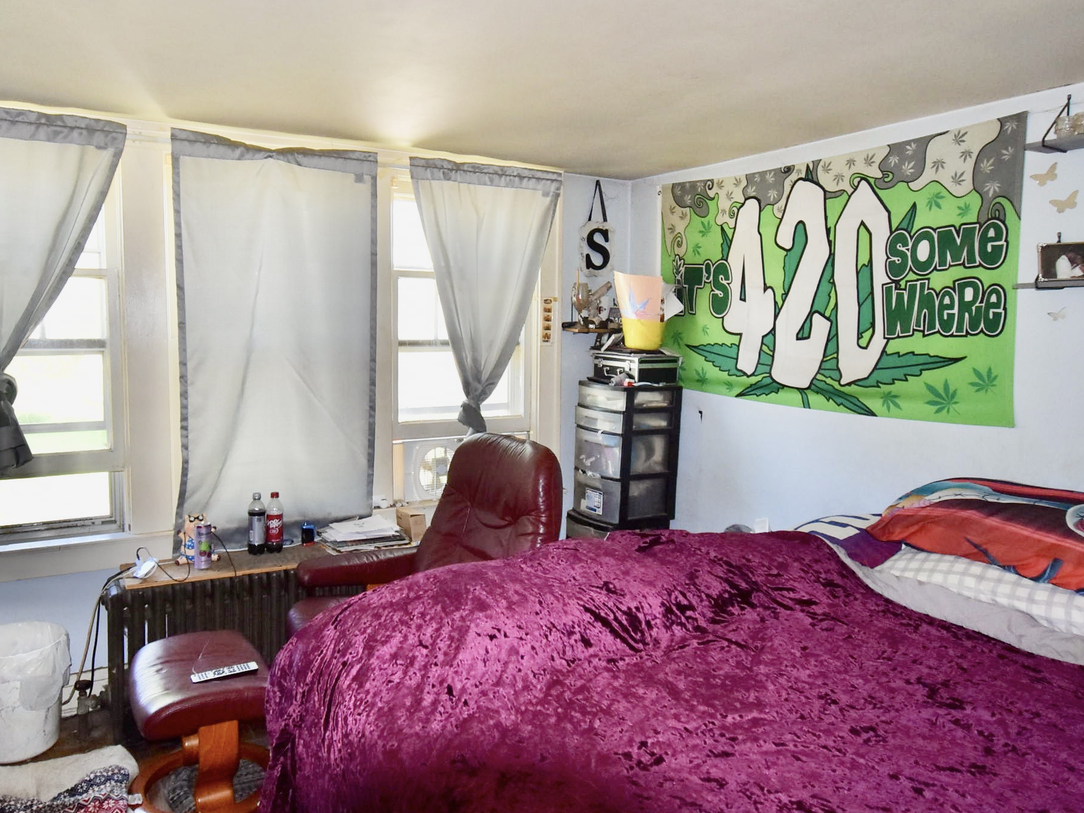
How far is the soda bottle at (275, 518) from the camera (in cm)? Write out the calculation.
Edge pixels: (274, 491), (274, 552)
Physical span ≈ 23.2 cm
Apparent span = 552 − 491 = 61 px
Focal length ≈ 750 px
Distance = focal length × physical span ÷ apparent span = 750 × 23.2 ÷ 61 = 285.2 cm
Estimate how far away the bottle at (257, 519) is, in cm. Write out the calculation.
Edge pixels: (257, 492), (257, 554)
Physical span ≈ 22.8 cm
Apparent span = 554 − 492 = 62 px
Distance = focal length × physical span ÷ apparent span = 750 × 22.8 ÷ 62 = 275.8 cm
